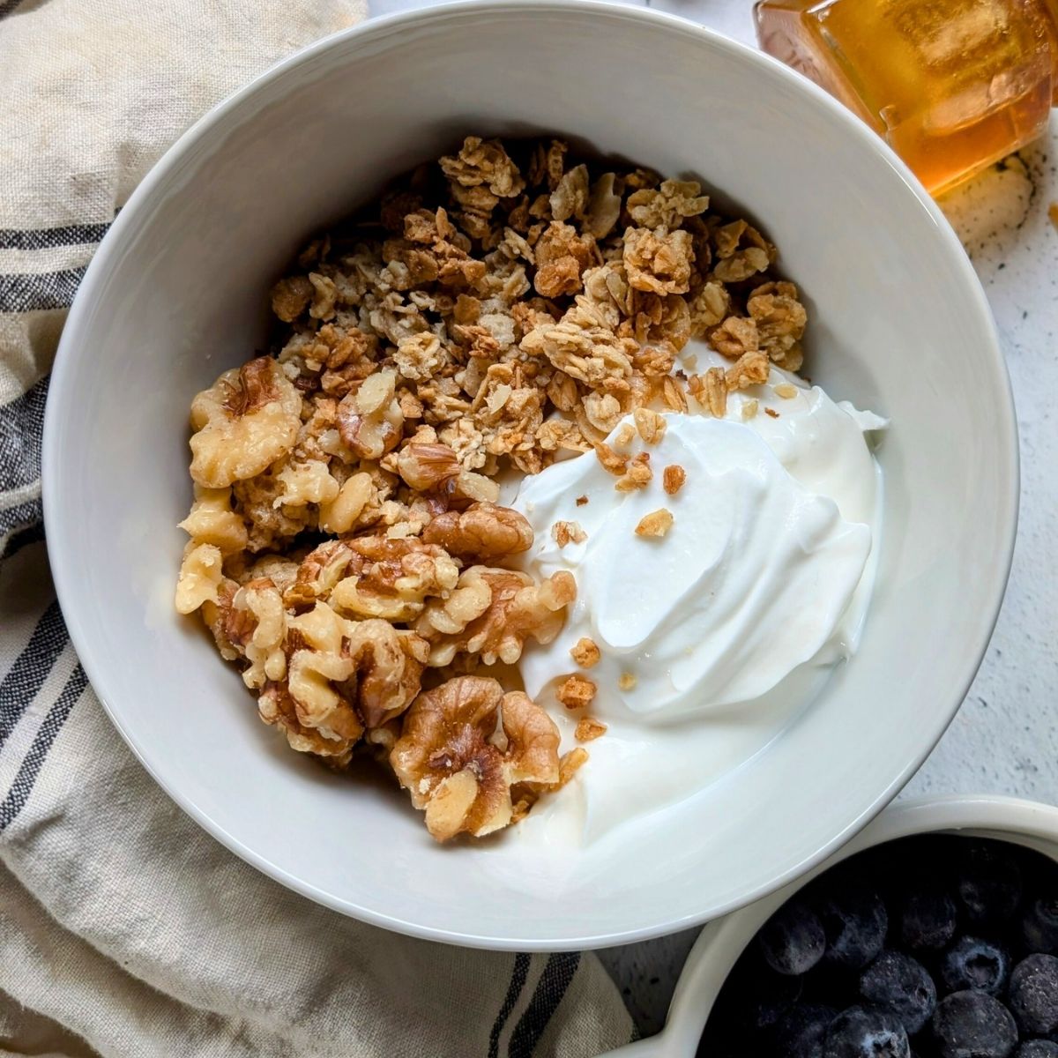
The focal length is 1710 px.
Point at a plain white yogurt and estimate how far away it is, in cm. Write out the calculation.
Location: (704, 594)
Edges: (564, 840), (818, 387)
Apparent span = √((818 - 564)² + (840 - 387)²) = 519 px
Actual span ≈ 8.6 cm
Distance = focal length · actual span / apparent span = 1710 · 8.6 / 519 = 28.3 cm
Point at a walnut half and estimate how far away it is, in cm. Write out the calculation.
Location: (472, 755)
Edges: (413, 803), (533, 704)
Apparent span = √((533 - 413)² + (803 - 704)²) = 156 px
Actual span ≈ 2.5 cm
Distance = focal length · actual span / apparent span = 1710 · 2.5 / 156 = 27.4 cm
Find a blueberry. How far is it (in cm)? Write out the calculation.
Location: (988, 882)
Edges: (984, 842), (993, 921)
Apparent span = √((993 - 984)² + (921 - 842)²) = 80 px
Actual span ≈ 1.4 cm
Distance = focal length · actual span / apparent span = 1710 · 1.4 / 80 = 29.9 cm
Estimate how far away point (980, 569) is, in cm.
26.4
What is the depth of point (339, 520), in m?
0.282
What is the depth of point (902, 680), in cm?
27.3
